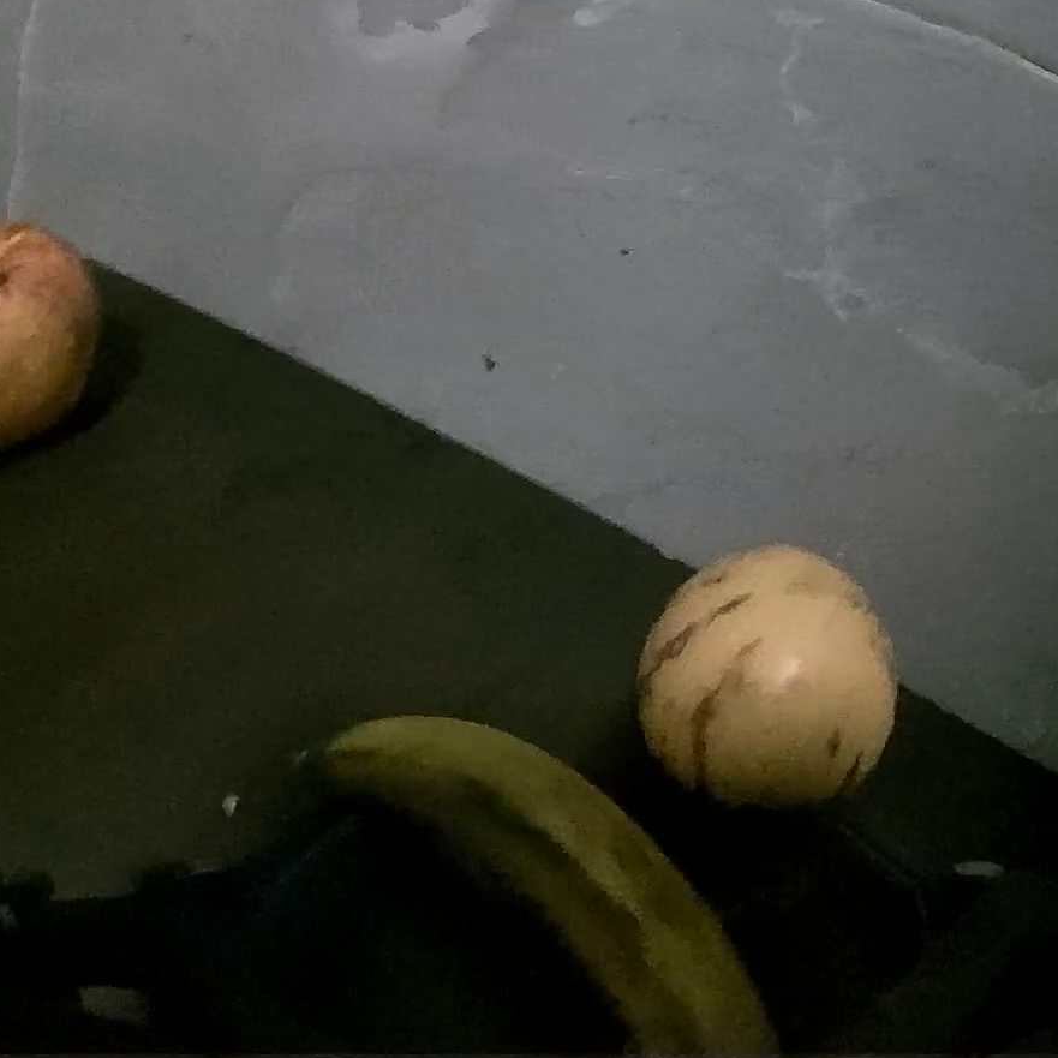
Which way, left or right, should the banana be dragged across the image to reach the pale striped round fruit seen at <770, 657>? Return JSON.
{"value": "right"}

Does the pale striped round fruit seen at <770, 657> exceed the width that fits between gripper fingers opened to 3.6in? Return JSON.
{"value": false}

